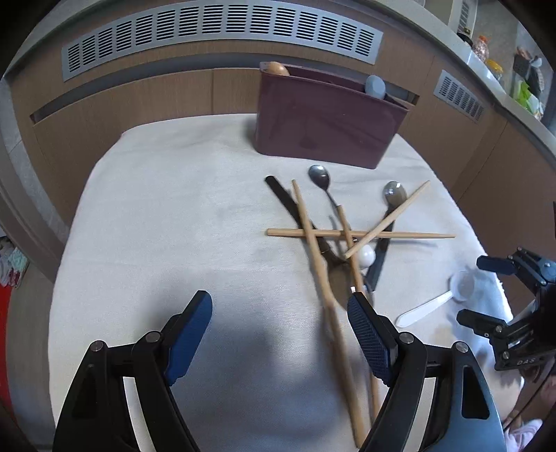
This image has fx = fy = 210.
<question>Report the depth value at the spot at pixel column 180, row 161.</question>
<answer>228 mm</answer>
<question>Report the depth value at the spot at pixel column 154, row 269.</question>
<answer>146 mm</answer>
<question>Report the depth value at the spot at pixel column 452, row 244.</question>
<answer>206 mm</answer>
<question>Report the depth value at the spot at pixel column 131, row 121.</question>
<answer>284 mm</answer>
